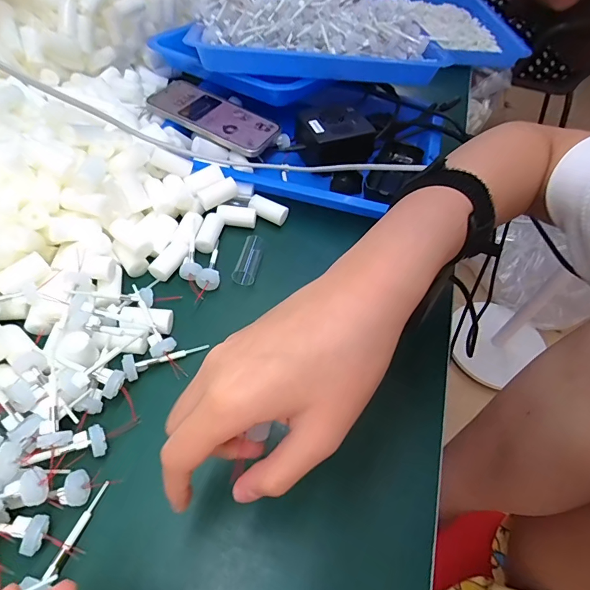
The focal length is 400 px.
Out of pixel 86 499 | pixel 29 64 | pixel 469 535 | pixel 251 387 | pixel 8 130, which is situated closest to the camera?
pixel 251 387

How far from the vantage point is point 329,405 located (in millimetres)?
169

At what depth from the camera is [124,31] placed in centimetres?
54.0

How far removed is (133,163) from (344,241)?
23.0 cm

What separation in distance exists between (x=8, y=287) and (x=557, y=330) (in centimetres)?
149.7

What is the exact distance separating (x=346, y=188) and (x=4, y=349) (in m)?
0.383

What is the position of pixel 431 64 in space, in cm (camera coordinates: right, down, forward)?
(16.7, -28.1, 48.3)

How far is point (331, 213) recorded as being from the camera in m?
0.453

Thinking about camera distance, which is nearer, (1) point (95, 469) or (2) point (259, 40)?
(1) point (95, 469)

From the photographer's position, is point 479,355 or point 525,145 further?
point 479,355

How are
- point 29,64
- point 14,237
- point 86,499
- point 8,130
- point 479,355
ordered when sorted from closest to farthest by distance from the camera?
1. point 86,499
2. point 14,237
3. point 8,130
4. point 29,64
5. point 479,355

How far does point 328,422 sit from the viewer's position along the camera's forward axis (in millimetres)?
171

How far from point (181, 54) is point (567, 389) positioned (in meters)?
0.585

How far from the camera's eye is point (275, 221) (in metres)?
0.431

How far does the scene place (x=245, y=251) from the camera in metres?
0.387

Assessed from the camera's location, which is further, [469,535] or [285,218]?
[469,535]

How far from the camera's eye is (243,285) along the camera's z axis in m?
0.377

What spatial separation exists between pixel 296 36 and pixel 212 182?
269mm

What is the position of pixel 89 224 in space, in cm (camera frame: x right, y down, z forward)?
(-18.9, -6.5, 36.5)

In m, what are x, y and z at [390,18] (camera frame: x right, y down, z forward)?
(0.139, -0.402, 0.578)

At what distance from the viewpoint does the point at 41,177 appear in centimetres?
36.1

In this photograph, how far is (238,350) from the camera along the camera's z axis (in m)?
0.176

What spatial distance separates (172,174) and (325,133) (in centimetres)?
18.2
